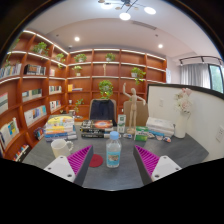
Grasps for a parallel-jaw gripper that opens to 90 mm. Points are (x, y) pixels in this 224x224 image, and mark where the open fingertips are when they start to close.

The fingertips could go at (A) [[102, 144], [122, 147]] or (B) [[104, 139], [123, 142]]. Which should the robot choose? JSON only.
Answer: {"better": "B", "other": "misses"}

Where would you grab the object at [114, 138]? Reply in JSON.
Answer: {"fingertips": [[103, 140], [124, 141]]}

